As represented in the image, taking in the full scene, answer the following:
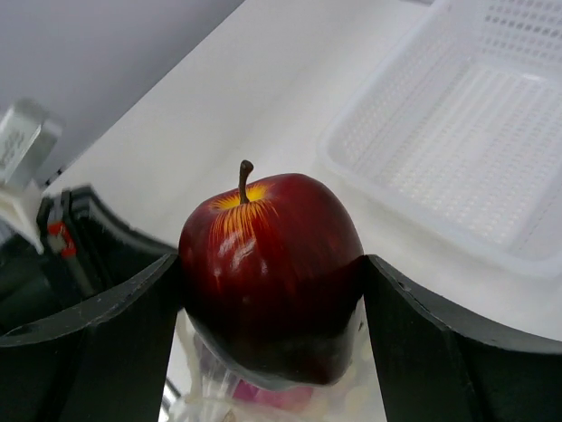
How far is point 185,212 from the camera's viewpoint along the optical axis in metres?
0.536

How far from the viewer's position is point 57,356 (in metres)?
0.061

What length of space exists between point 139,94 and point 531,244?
736 mm

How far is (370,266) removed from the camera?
0.442 ft

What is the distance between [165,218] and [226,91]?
0.258 metres

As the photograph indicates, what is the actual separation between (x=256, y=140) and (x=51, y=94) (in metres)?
0.401

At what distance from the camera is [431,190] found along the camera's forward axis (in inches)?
17.48

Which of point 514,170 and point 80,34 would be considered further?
point 80,34

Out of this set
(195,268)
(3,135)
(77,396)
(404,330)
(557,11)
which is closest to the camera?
(77,396)

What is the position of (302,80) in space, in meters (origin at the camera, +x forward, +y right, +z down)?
(0.600, 0.037, -0.221)

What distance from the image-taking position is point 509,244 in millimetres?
390

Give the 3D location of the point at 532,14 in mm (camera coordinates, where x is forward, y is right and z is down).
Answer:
(441, 316, -246)

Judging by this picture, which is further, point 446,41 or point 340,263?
point 446,41

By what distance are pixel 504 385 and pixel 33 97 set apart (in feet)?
2.534

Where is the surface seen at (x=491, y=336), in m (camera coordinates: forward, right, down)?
(0.070, 0.042, 0.025)

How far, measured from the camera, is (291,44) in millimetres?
649

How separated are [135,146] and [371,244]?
1.481ft

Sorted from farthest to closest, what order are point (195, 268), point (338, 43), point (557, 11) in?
point (338, 43), point (557, 11), point (195, 268)

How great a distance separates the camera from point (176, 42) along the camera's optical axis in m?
0.762

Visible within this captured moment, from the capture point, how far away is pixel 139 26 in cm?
69.3

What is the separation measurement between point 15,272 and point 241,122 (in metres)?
0.442

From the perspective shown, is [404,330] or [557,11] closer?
[404,330]

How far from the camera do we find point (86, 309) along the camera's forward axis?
8.8cm
